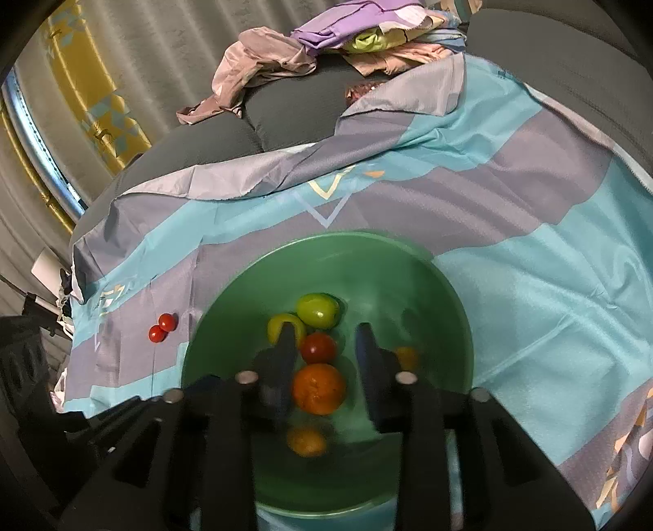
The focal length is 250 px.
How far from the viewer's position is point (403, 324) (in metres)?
0.206

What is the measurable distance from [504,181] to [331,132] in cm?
36.5

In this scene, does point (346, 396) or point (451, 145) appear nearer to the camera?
point (346, 396)

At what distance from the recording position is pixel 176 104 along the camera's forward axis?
71.1 centimetres

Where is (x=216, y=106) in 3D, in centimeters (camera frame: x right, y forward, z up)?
(-27.3, 48.1, 39.6)

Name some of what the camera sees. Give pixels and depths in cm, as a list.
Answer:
- small fruit (306,440): 15.2 cm

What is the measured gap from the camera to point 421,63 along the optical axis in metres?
0.395

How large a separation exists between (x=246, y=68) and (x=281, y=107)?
12.7 cm

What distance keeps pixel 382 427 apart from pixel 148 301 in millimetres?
442

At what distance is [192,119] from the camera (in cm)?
47.5

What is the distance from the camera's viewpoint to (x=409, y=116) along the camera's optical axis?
402 mm

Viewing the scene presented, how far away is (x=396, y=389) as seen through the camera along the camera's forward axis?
72 mm

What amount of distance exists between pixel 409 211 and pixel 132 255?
0.700 meters

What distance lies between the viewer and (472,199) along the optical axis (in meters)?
0.289

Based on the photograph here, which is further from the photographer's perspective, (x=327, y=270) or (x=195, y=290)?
(x=195, y=290)

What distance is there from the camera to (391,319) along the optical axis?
0.214 m

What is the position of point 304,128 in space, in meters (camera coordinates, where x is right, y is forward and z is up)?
(-0.051, 0.492, 0.305)

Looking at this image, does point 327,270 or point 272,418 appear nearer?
point 272,418
